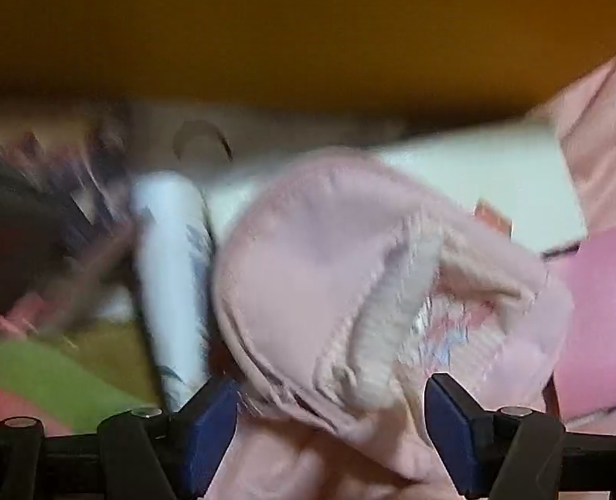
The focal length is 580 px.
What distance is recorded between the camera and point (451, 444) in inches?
4.47

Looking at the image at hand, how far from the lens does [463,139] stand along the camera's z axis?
0.233 m

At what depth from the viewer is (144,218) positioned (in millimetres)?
182

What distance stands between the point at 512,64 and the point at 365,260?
100mm

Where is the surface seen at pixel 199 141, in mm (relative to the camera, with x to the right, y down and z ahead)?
(-42, -42, 219)

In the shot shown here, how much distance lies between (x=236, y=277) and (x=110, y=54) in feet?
0.264

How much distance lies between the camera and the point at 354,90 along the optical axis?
21.5 cm

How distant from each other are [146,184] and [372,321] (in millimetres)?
91

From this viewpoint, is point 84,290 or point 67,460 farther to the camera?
point 84,290

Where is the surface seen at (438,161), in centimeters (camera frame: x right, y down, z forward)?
(5.2, -3.6, 22.7)

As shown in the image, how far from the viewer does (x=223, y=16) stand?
15.9 centimetres

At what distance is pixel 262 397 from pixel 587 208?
18.4 cm

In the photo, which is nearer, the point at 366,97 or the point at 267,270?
the point at 267,270

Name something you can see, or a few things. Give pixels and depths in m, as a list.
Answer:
- pale pink zip pouch (370,291): 0.169 m

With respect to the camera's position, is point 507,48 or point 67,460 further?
point 507,48

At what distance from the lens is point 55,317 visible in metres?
0.150

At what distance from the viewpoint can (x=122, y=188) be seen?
0.195 metres

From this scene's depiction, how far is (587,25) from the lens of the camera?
0.177m
